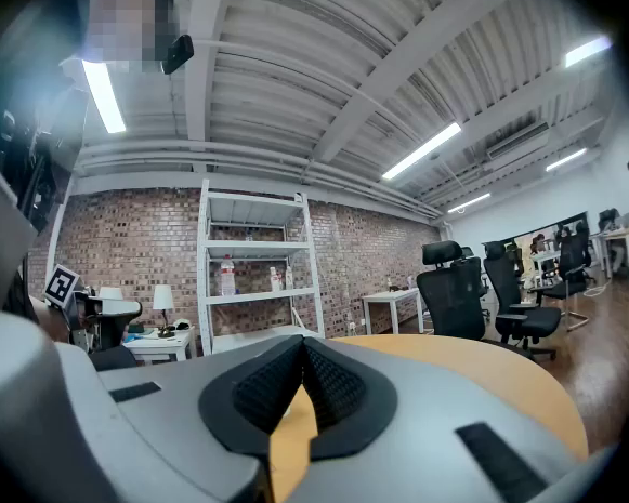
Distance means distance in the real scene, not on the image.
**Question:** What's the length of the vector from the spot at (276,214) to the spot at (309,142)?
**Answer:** about 1.20 m

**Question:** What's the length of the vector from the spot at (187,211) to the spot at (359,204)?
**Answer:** about 2.61 m

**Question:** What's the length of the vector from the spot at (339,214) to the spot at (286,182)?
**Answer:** about 0.96 m

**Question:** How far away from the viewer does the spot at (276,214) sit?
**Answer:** about 1.67 m

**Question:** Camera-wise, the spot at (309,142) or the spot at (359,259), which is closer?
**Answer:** the spot at (309,142)

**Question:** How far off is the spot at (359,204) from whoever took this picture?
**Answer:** about 2.84 m

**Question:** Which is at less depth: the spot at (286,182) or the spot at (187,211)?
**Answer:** the spot at (187,211)

